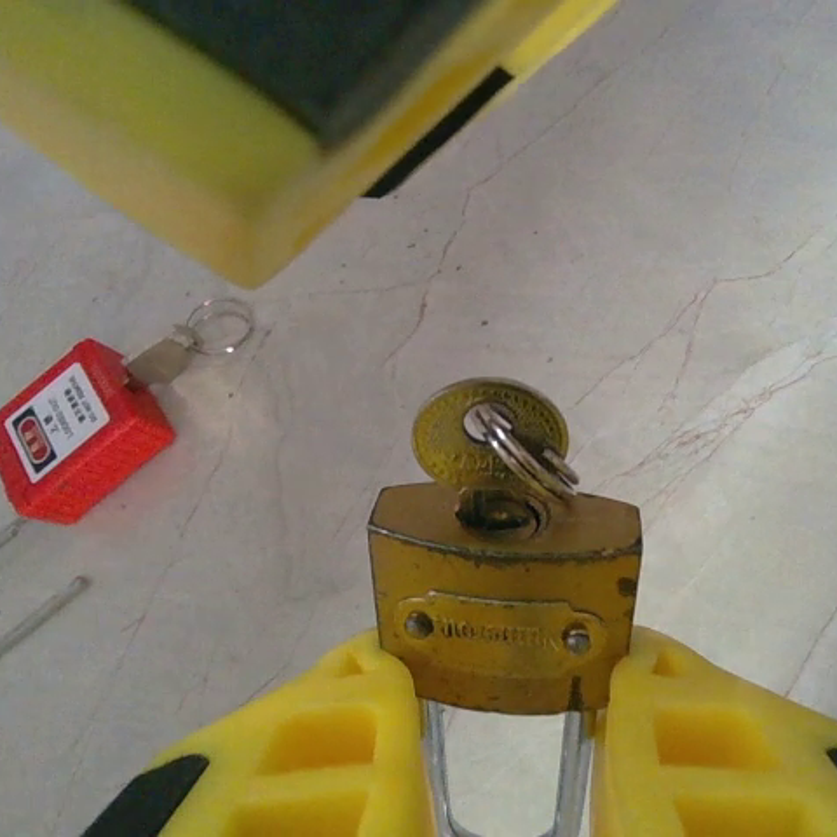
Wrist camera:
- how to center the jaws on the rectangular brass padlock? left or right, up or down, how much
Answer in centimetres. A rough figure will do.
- Left: 0 cm, then up: 2 cm
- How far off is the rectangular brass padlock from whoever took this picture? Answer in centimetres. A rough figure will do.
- 7 cm
